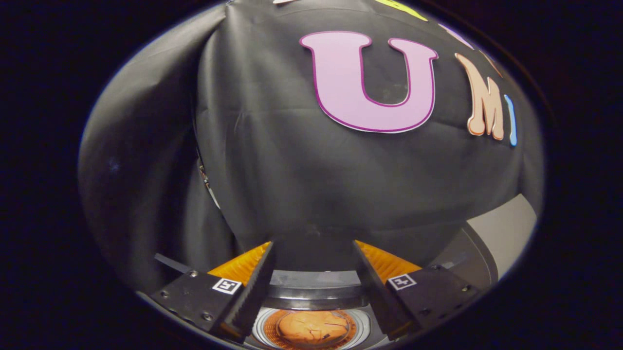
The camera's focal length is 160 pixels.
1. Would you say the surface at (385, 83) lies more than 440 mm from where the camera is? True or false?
false
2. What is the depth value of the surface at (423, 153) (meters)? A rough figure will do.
The z-distance from the camera to the surface at (423, 153) is 0.30 m.
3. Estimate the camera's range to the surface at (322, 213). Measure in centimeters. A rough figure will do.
Looking through the camera, the surface at (322, 213) is about 38 cm away.
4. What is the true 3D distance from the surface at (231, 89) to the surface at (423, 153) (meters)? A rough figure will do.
The distance of the surface at (231, 89) from the surface at (423, 153) is about 0.43 m.
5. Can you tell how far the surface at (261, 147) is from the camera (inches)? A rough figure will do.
The surface at (261, 147) is at a depth of 12 in.
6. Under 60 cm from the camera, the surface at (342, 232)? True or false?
true
